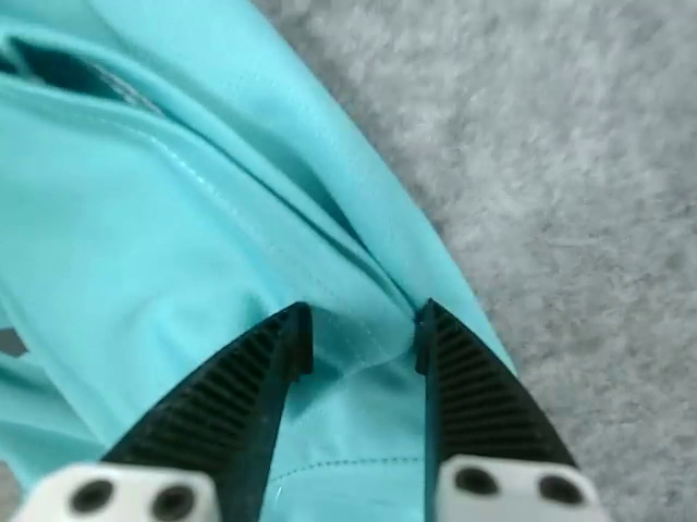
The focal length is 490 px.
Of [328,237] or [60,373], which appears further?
[60,373]

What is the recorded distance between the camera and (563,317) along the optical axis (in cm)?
13.5

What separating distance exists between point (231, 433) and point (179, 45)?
0.248 feet

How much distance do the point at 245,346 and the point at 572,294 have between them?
0.09 meters

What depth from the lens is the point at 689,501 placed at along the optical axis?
6.89 inches

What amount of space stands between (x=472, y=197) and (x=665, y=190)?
0.04 m

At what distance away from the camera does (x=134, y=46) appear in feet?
0.33

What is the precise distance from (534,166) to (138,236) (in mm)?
97

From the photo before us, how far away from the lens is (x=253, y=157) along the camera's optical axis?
109 mm

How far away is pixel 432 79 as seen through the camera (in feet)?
0.34

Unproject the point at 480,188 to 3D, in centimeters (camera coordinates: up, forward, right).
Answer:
(1.6, 11.7, 3.3)

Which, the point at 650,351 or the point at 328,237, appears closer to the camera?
the point at 328,237

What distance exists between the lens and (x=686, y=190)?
4.46 inches

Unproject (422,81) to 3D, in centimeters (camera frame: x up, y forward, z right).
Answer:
(3.7, 10.5, 1.7)

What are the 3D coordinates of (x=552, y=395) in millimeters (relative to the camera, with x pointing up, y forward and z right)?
(-43, 151, 64)

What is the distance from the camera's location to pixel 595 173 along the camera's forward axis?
0.11m

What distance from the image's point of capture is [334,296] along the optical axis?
12.5 cm

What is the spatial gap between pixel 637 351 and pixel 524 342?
0.03 m

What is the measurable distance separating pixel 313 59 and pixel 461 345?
7.0 centimetres

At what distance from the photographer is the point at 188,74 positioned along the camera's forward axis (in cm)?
10.3

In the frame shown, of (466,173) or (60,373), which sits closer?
(466,173)
